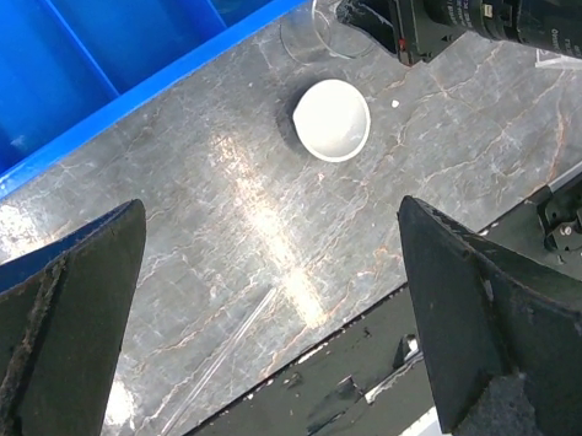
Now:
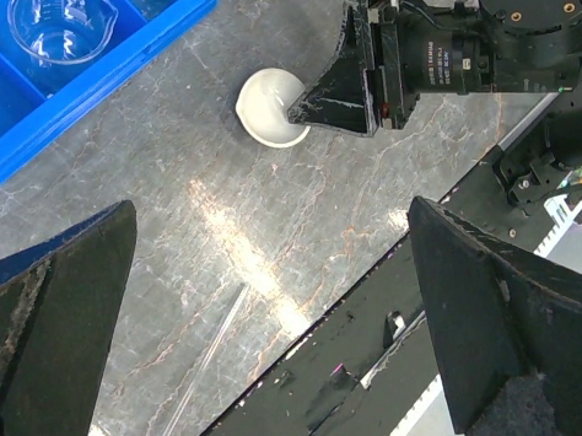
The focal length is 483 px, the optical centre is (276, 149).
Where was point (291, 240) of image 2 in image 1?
[324, 250]
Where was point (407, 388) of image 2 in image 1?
[407, 409]
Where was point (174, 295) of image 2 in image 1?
[205, 287]
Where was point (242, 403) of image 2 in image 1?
[251, 396]
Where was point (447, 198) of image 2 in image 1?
[485, 232]
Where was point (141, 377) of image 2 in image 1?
[162, 358]
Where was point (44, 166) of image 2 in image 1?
[101, 145]
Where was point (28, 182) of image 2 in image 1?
[84, 158]
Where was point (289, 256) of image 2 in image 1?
[319, 265]
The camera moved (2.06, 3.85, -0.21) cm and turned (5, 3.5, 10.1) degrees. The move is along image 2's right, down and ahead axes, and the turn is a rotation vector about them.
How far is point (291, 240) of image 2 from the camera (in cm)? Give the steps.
Same point in image 1: (324, 250)
Lens distortion: small
Without the rotation = (324, 250) rotated by (-5, -3.5, -10.1) degrees = (316, 286)
Disparity in y = 286 - 240 = 46 px
Pixels from centre = 286 - 149 = 137 px
Depth = (focal length · move down - pixels from centre · move ahead) / disparity = (483 · 3.85 - 137 · (-0.21)) / 46 = (1859.55 - (-28.77)) / 46 = 1888.32 / 46 = 41.1 cm
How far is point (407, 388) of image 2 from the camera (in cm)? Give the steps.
Same point in image 1: (407, 409)
Lens distortion: small
Without the rotation = (407, 409) rotated by (-5, -3.5, -10.1) degrees = (430, 435)
Disparity in y = 435 - 388 = 47 px
Pixels from centre = 435 - 149 = 286 px
Depth = (focal length · move down - pixels from centre · move ahead) / disparity = (483 · 3.85 - 286 · (-0.21)) / 47 = (1859.55 - (-60.06)) / 47 = 1919.61 / 47 = 40.8 cm
